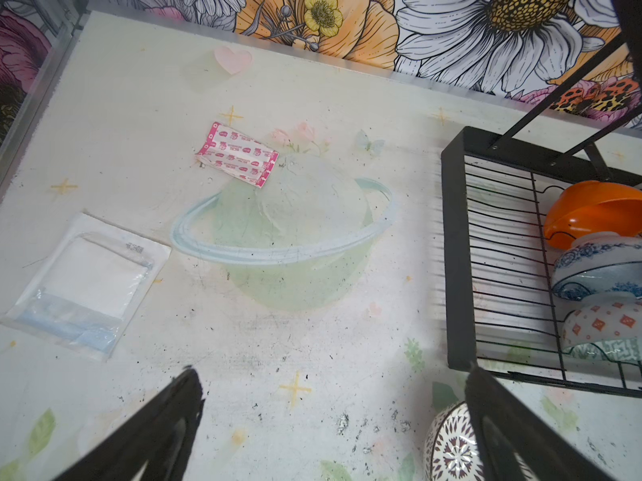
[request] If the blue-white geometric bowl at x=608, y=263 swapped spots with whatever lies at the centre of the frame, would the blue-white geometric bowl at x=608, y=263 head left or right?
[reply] Left.
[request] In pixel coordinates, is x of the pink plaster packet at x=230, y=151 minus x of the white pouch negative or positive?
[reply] Positive.
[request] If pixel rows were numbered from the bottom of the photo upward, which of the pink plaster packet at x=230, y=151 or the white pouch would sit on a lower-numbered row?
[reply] The white pouch.
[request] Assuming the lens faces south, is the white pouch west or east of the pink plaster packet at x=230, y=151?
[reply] East.
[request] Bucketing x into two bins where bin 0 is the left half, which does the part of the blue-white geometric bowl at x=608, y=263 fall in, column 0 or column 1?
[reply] Column 1.
